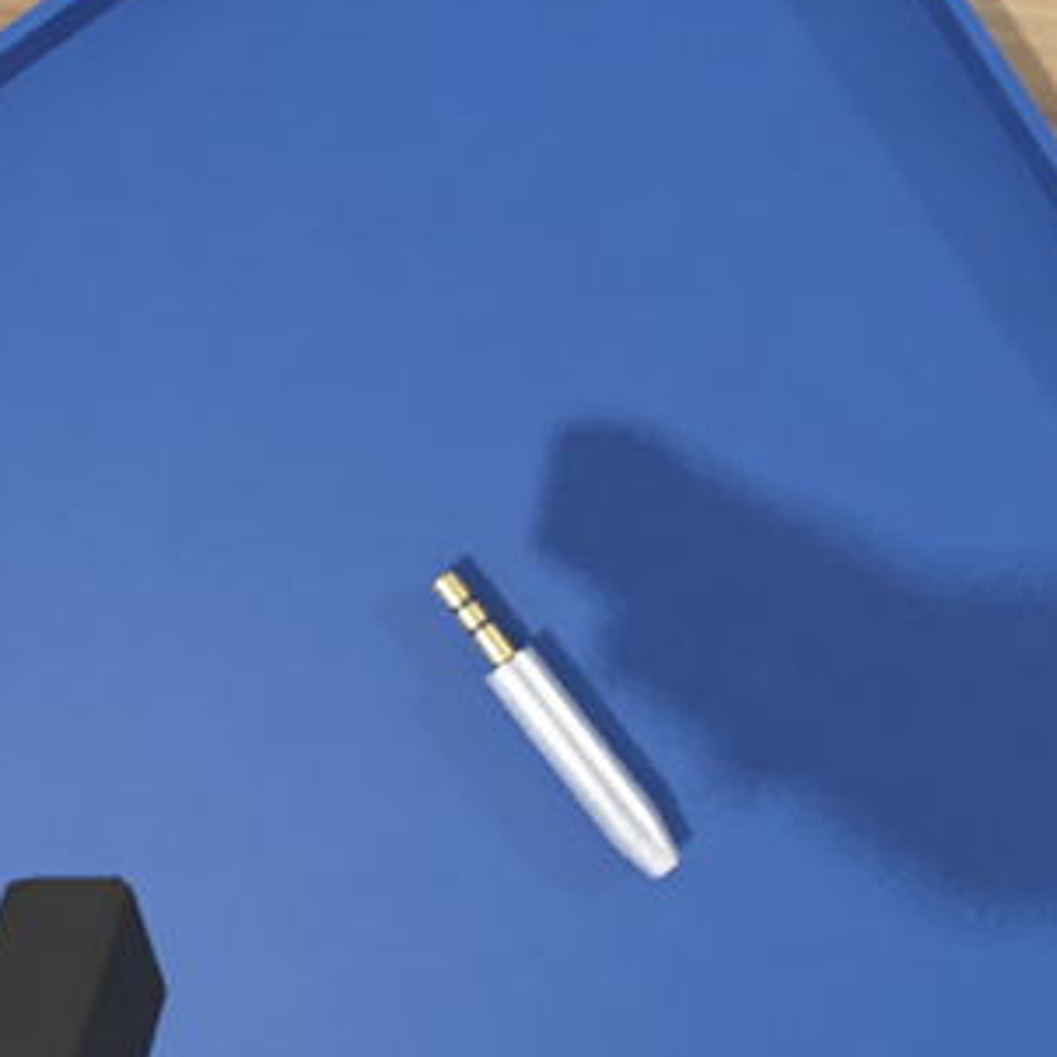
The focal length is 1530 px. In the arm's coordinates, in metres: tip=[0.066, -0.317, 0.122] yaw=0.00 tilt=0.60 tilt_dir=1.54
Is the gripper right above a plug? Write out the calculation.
Plug: at (565, 736)
Going straight down, the gripper lands at: (632, 732)
Offset right in the picture ≈ -0.009 m
Offset up in the picture ≈ 0.001 m
Picture right, in the arm's axes = (cos(yaw), sin(yaw)) = (cos(0.00), sin(0.00)) = (1.000, 0.000)
Picture up, in the arm's axes = (-sin(yaw), cos(yaw)) = (0.000, 1.000)
Move = offset right * picture right + offset up * picture up = -0.009 * (1.000, 0.000) + 0.001 * (0.000, 1.000) = (-0.009, 0.001) m
New position = tip + move = (0.066, -0.317) + (-0.009, 0.001) = (0.057, -0.316) m
Length of the move = sqrt((-0.009)^2 + 0.001^2) = 0.009 m
Lined up (within 0.02 m)? 0.009 < 0.02, so yes
